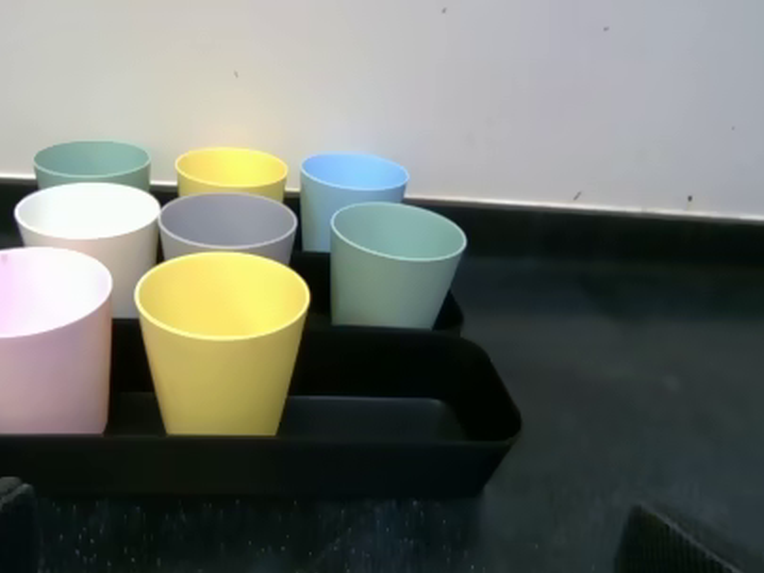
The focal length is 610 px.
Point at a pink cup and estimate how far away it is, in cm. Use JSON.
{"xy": [19, 340], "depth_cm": 23.3}
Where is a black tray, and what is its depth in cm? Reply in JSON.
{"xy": [461, 404], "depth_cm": 33.4}
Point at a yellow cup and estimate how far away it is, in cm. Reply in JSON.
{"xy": [223, 343], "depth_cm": 23.4}
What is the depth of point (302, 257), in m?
0.400
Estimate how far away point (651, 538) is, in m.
0.088
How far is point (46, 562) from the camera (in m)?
0.248
